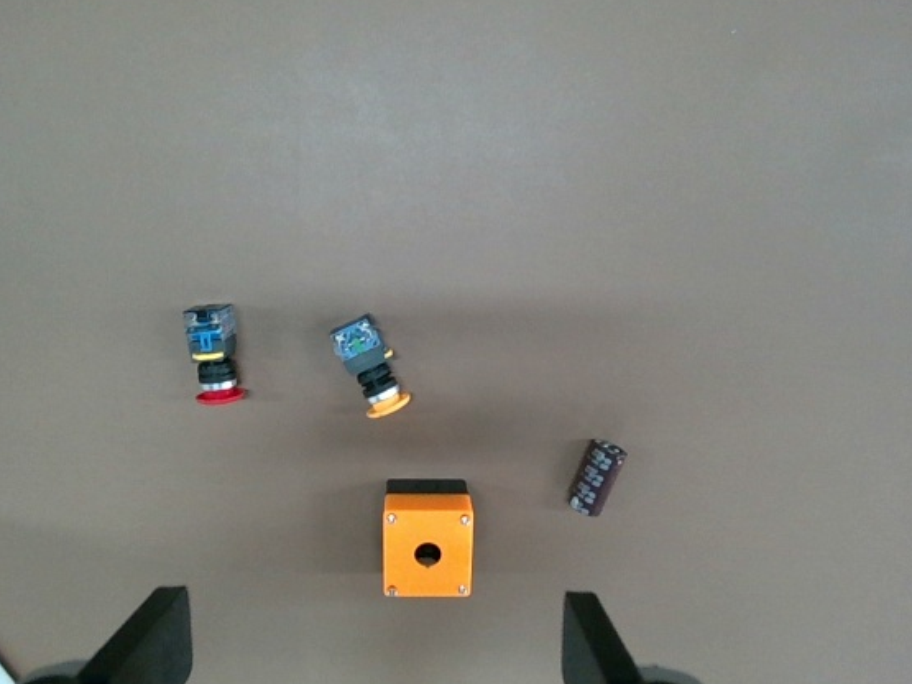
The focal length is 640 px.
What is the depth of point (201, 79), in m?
0.48
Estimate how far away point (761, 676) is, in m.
0.63
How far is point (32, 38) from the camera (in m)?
0.47
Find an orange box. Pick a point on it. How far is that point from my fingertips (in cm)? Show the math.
Where the fingertips would meet: at (382, 607), depth ~ 16.4 cm
Orange box: at (429, 517), depth ~ 50.9 cm
Ahead = object depth - fingertip depth = 50.9 - 16.4 = 34.5 cm
Right of the fingertips ~ 1.5 cm
Down from the fingertips ~ 5.3 cm
Total distance = sqrt(ahead**2 + right**2 + down**2) = sqrt(34.5**2 + 1.5**2 + 5.3**2) = 34.9 cm
